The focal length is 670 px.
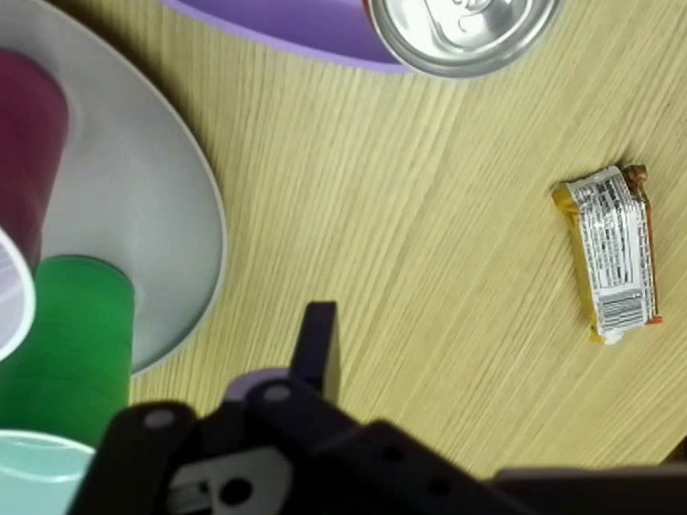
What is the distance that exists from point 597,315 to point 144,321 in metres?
0.263

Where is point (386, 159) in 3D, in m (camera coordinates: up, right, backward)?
(0.049, 0.022, -0.336)

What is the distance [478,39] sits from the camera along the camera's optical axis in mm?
182

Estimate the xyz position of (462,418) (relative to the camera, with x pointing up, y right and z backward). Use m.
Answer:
(-0.118, 0.087, -0.481)

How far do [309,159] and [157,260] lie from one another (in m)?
0.102

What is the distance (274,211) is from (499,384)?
21.1 cm

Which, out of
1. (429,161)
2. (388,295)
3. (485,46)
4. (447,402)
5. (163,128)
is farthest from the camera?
(447,402)

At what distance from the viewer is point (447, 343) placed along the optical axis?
427mm

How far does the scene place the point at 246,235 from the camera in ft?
1.194

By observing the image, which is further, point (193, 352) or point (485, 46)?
point (193, 352)

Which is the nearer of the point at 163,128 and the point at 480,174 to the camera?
the point at 163,128

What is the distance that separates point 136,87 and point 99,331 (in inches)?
4.69

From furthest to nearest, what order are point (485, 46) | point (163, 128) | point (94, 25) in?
point (163, 128), point (94, 25), point (485, 46)

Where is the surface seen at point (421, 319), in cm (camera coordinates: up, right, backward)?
(-3.9, 4.9, -41.2)

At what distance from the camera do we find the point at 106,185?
0.336m

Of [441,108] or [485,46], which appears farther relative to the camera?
[441,108]

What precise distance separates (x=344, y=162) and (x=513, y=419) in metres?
0.256

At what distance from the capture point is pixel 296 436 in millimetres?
103

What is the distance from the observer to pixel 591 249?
0.347 meters

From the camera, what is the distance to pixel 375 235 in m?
0.367

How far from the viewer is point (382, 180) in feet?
1.128

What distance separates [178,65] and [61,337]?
135 millimetres

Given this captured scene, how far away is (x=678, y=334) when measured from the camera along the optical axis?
433 mm
